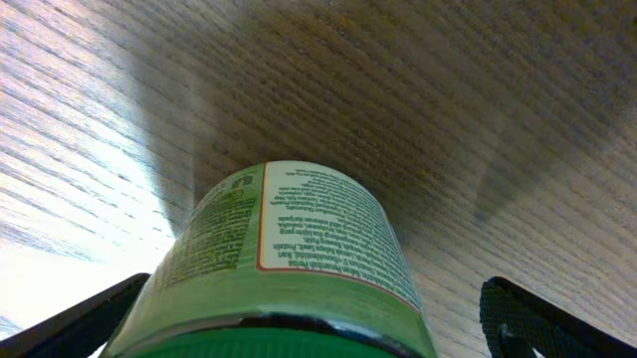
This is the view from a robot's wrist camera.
### Say how far the tool tip is from the container at (280, 282).
[1] 4.5 cm
[2] 2.3 cm
1

